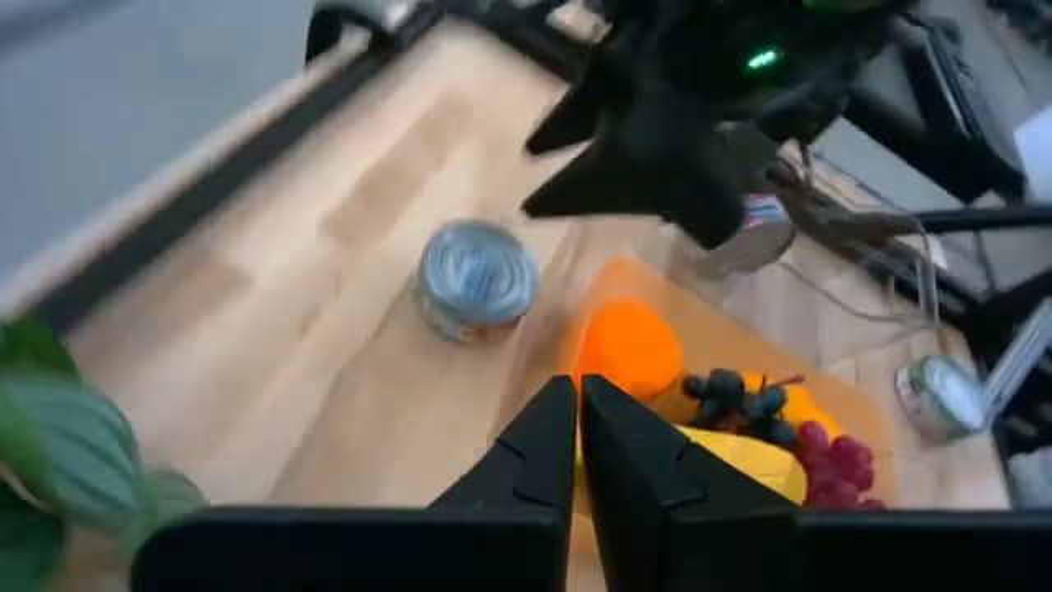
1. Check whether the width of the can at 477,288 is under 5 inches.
Yes
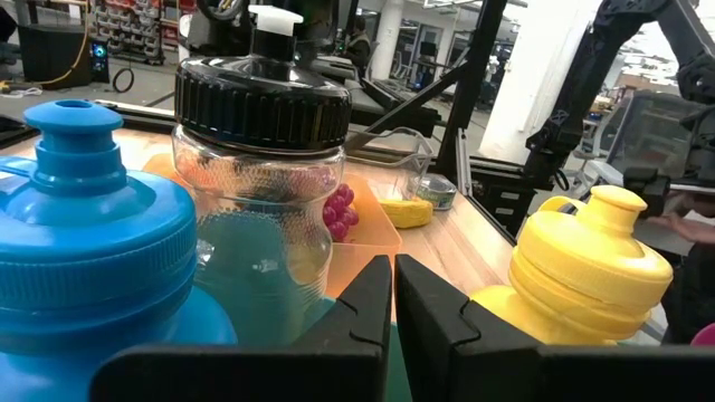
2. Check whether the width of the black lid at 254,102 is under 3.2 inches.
Yes
